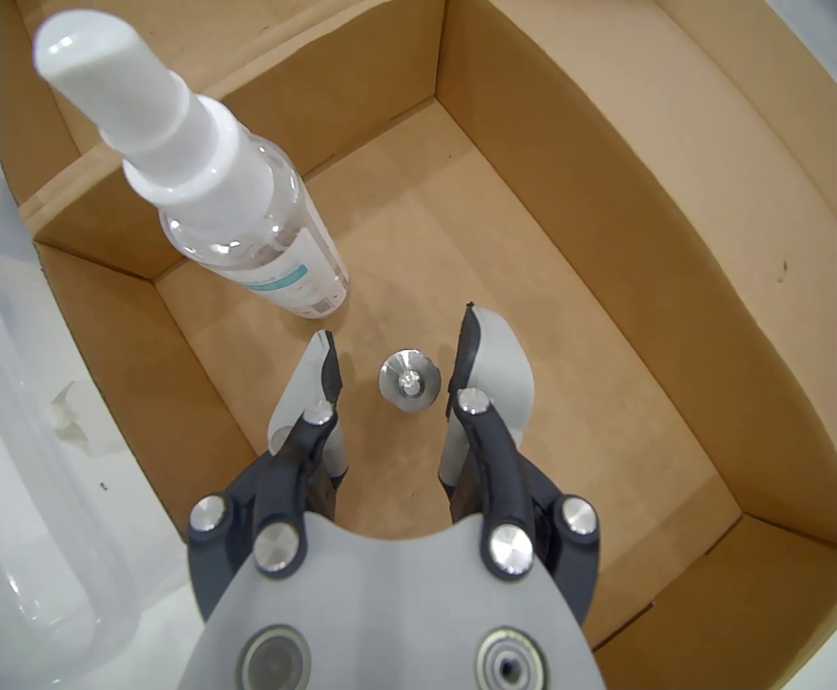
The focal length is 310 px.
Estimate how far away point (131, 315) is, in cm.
14.3
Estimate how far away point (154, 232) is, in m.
0.149
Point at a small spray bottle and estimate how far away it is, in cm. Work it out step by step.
Position in the image: (237, 209)
Edges: (156, 207), (232, 115)
Apparent span = √((232 - 156)² + (207 - 115)²) = 119 px
True span ≈ 2.5 cm
Depth = focal length · true span / apparent span = 310 · 2.5 / 119 = 6.5 cm
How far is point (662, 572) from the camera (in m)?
0.157
